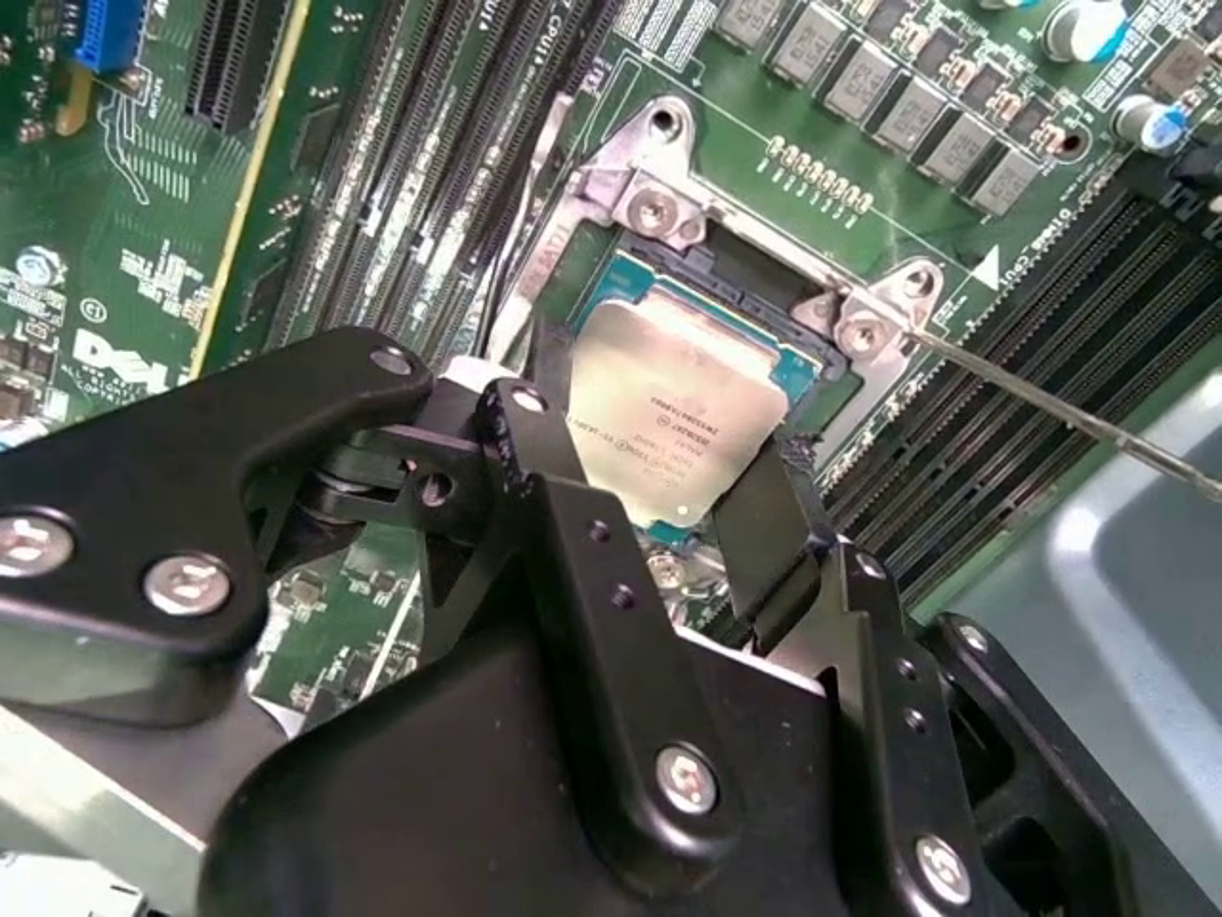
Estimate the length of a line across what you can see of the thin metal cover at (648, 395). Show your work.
Actual size ≈ 4.3 cm
Opposite edges: (577, 341), (744, 468)
Size in pixels = sqrt((744 - 577)^2 + (468 - 341)^2) = 210 px
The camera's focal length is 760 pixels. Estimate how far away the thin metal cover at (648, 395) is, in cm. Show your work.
Distance = focal length * actual size / size in pixels = 760 * 4.3 / 210 = 15.6 cm
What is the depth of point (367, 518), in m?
0.101
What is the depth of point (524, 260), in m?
0.142
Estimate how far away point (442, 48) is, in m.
0.123
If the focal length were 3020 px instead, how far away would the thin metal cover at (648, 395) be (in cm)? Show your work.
Distance = focal length * actual size / size in pixels = 3020 * 4.3 / 210 = 61.8 cm
